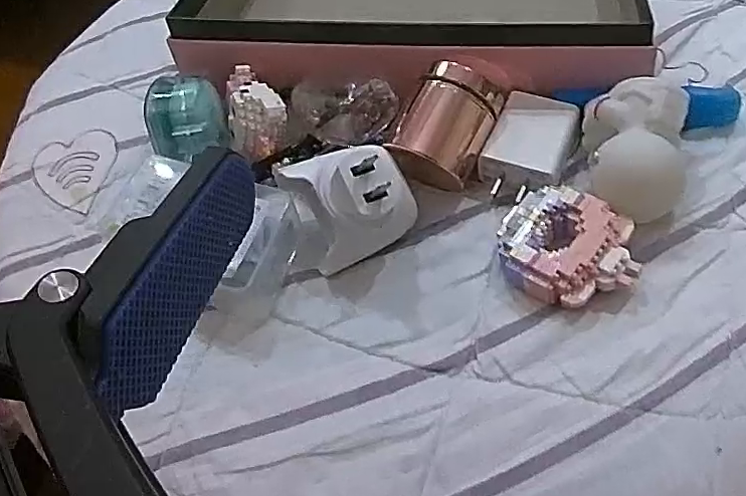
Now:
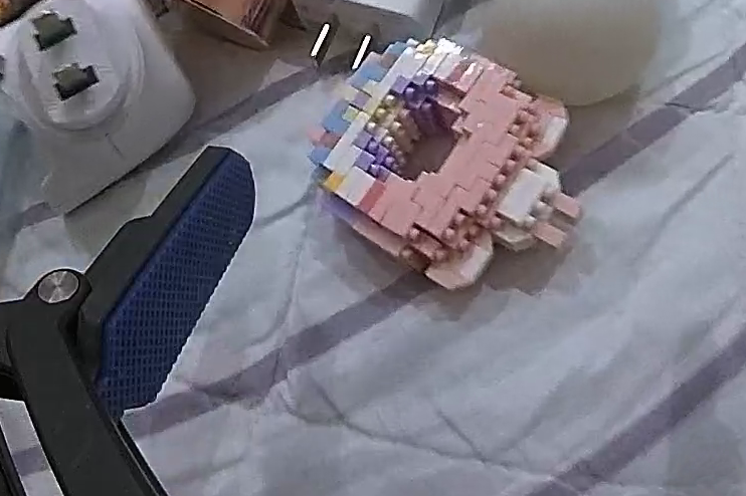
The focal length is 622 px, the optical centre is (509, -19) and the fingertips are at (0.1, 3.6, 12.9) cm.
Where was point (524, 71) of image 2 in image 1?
[612, 202]
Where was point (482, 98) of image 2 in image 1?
[591, 213]
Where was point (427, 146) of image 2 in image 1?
[561, 237]
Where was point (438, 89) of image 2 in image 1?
[568, 209]
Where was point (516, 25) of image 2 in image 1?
[608, 179]
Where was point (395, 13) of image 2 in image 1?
[541, 172]
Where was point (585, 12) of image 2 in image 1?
[645, 174]
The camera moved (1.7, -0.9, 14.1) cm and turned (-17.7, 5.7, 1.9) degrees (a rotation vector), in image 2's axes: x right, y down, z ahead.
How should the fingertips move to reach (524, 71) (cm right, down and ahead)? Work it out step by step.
In image 1: (612, 202)
Lens distortion: too large to triangulate
Estimated depth ≈ 14.6 cm
Right of the camera = (x − centre x) × depth ÷ focal length = (524 − 509) × 14.6 ÷ 622 = 0.4 cm
Down from the camera = (y − centre y) × depth ÷ focal length = (71 − (-19)) × 14.6 ÷ 622 = 2.1 cm
From the fingertips = (right, down, depth) − fingertips = (0.4, 2.1, 14.6) − (0.1, 3.6, 12.9) = (0.3, -1.5, 1.7) cm
Would the fingertips close on that exact spot? no
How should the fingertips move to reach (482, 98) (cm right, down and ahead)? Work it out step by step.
In image 1: (591, 213)
Lens distortion: too large to triangulate
Estimated depth ≈ 13.8 cm
Right of the camera = (x − centre x) × depth ÷ focal length = (482 − 509) × 13.8 ÷ 622 = -0.6 cm
Down from the camera = (y − centre y) × depth ÷ focal length = (98 − (-19)) × 13.8 ÷ 622 = 2.6 cm
From the fingertips = (right, down, depth) − fingertips = (-0.6, 2.6, 13.8) − (0.1, 3.6, 12.9) = (-0.7, -1.0, 0.9) cm
Would the fingertips close on that exact spot? maybe
